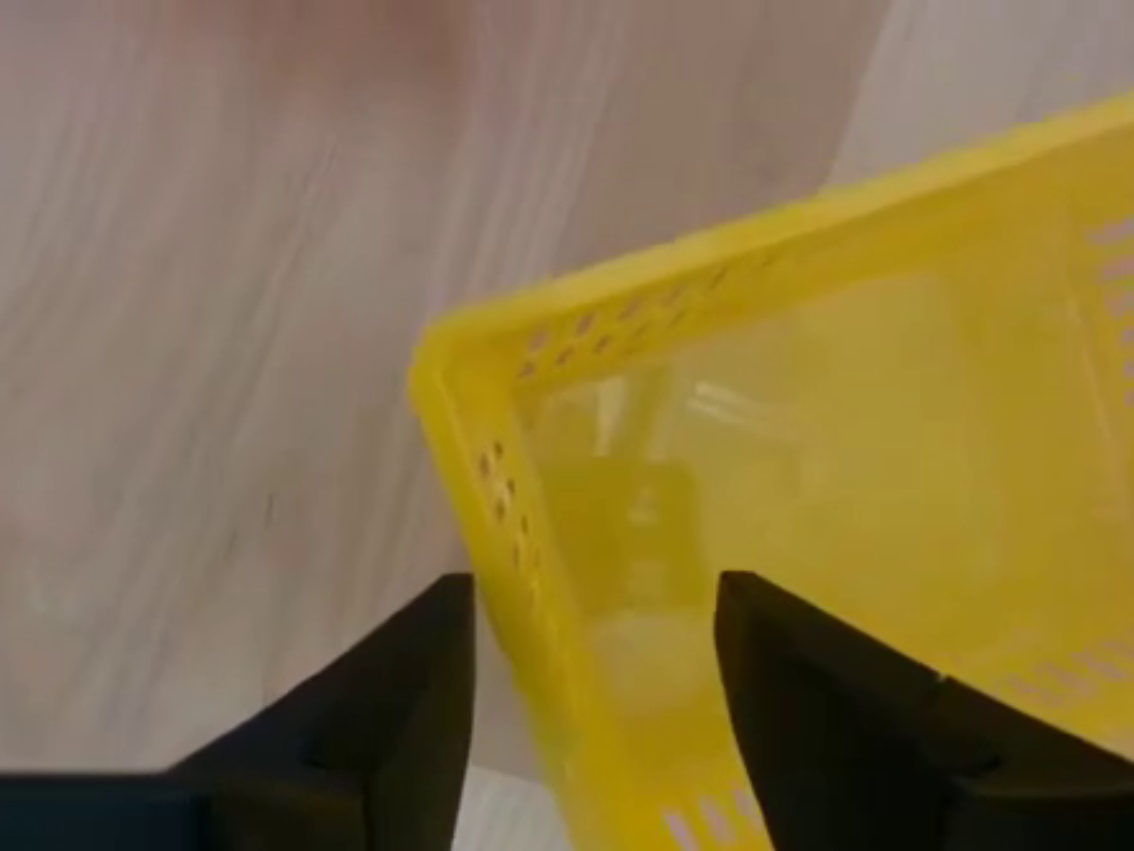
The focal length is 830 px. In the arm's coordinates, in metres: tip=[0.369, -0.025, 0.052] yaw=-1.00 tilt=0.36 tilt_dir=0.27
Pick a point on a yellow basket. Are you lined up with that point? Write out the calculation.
Yellow basket: at (939, 396)
Where the gripper would land: (542, 564)
Gap right in the picture ≈ 0.087 m
Gap up in the picture ≈ 0.033 m
Picture right, in the arm's axes = (cos(yaw), sin(yaw)) = (cos(-1.00), sin(-1.00)) = (0.540, -0.841)
Picture up, in the arm's axes = (-sin(yaw), cos(yaw)) = (0.841, 0.540)
Move = gap right * picture right + gap up * picture up = 0.087 * (0.540, -0.841) + 0.033 * (0.841, 0.540) = (0.075, -0.055) m
Goal = tip + move = (0.369, -0.025) + (0.075, -0.055) = (0.444, -0.080) m
Distance to move = sqrt(0.075^2 + (-0.055)^2) = 0.093 m
Lined up (within 0.02 m)? 0.093 >= 0.02, so no
